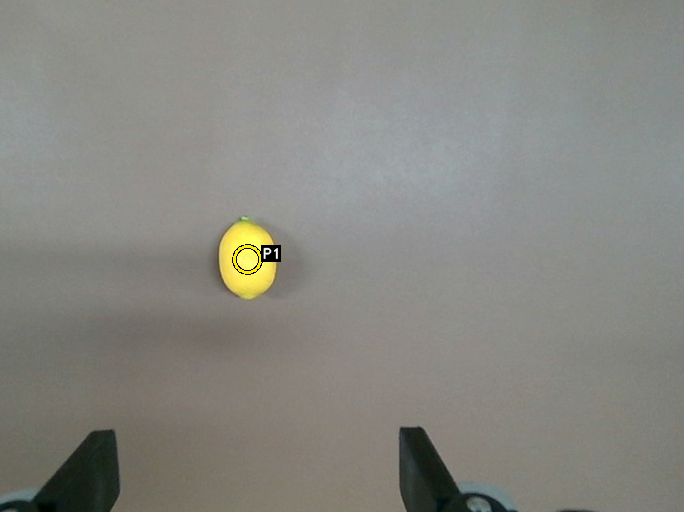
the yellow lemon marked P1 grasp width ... 78 millimetres
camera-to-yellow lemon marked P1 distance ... 518 millimetres
